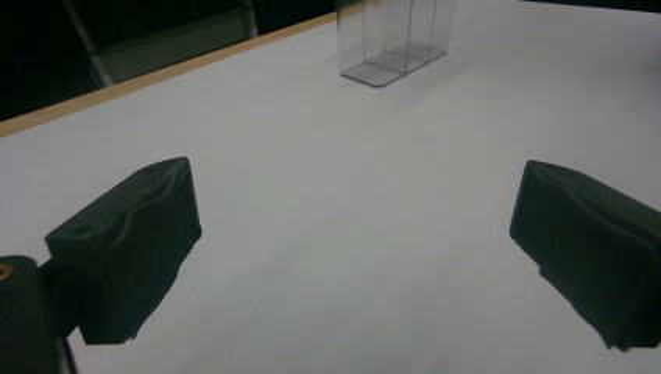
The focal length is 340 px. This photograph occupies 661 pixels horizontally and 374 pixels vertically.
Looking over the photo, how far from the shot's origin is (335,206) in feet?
0.717

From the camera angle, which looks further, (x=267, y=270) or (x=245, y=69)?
(x=245, y=69)

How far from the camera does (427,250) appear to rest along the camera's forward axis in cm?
18.7

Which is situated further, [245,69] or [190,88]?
[245,69]

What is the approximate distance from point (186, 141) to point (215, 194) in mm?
86

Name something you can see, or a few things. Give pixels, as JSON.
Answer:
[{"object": "clear organizer", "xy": [398, 38]}]

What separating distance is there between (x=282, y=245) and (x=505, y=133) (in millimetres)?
198

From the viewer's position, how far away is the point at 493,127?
278 millimetres

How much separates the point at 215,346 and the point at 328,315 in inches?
2.09

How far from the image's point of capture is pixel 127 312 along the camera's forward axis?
0.208ft

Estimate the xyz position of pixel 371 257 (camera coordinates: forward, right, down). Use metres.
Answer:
(0.186, 0.023, 0.039)

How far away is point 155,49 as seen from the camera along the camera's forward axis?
156.8 centimetres

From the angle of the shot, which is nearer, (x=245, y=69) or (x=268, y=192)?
(x=268, y=192)

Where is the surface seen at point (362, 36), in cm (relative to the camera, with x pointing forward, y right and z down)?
(33.0, 3.1, -14.7)

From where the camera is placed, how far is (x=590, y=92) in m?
0.310

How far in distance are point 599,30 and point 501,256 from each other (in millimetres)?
423

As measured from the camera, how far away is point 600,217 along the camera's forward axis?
6.6 cm

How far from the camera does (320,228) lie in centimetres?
20.5
